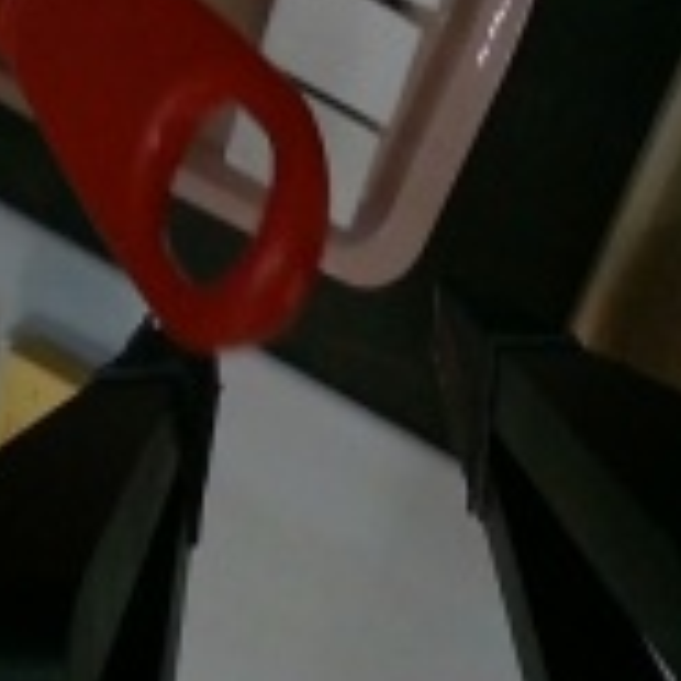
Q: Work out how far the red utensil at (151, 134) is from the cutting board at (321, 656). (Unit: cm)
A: Approx. 21.5cm
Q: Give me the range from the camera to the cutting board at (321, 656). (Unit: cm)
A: Approx. 30.4cm
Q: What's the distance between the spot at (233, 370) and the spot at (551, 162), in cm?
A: Approx. 10.9cm
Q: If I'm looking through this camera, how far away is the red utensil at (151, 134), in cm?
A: Approx. 11.4cm
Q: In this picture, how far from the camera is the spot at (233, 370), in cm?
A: Approx. 27.8cm
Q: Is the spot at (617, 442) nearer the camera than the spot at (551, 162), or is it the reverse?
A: The spot at (617, 442)
